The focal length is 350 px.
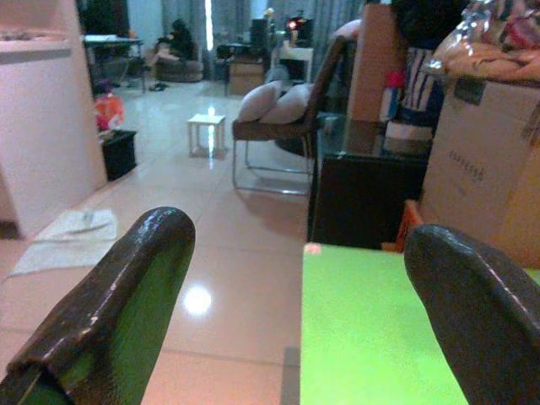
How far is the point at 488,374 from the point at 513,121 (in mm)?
575

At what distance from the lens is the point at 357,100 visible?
121.7cm

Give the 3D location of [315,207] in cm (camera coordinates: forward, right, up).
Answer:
(97.3, 11.9, -1.3)

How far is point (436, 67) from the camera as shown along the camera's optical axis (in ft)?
2.38

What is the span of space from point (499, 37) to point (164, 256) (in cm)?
72.7

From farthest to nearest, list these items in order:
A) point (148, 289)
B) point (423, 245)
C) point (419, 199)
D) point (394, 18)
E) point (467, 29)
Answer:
1. point (394, 18)
2. point (419, 199)
3. point (467, 29)
4. point (423, 245)
5. point (148, 289)

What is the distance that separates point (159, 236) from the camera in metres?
0.08

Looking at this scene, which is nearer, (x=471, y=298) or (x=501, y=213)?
(x=471, y=298)

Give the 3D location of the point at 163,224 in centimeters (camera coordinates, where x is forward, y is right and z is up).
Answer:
(8.7, -2.8, -0.5)

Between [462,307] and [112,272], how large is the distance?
7.6cm

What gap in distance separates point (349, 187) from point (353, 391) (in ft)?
2.18

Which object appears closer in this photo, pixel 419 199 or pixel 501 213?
pixel 501 213

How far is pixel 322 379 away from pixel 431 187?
606 millimetres

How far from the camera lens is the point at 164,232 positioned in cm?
8.5

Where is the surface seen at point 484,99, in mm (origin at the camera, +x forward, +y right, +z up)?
(606, 374, 184)

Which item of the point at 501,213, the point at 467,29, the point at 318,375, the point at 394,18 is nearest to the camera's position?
the point at 318,375

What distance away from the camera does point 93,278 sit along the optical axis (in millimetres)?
67

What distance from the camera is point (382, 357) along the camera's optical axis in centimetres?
35.5

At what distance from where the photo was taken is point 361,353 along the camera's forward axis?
357 millimetres

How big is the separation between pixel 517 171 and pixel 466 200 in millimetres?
141

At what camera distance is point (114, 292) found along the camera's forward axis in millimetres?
63

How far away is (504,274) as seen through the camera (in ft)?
0.23

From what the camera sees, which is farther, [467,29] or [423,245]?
[467,29]
